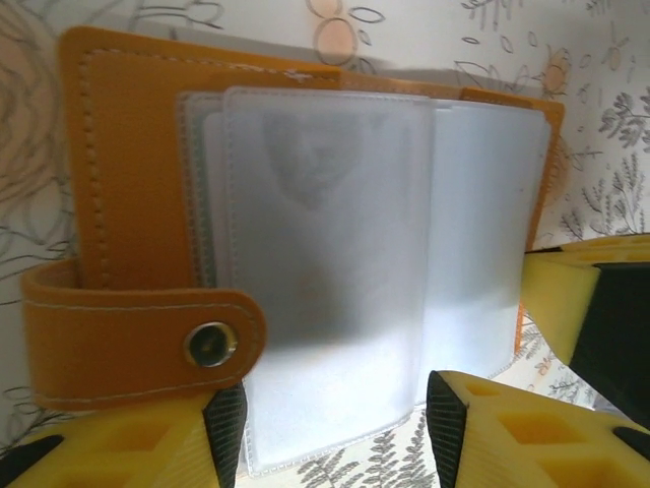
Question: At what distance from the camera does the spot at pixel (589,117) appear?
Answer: ~17.4 cm

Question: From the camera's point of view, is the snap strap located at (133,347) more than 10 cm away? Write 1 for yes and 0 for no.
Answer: 0

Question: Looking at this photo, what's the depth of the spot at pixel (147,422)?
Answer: ~7.1 cm

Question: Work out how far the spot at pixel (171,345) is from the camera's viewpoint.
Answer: ~7.1 cm

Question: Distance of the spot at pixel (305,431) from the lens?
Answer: ~10.4 cm

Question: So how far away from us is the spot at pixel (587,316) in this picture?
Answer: ~12.1 cm

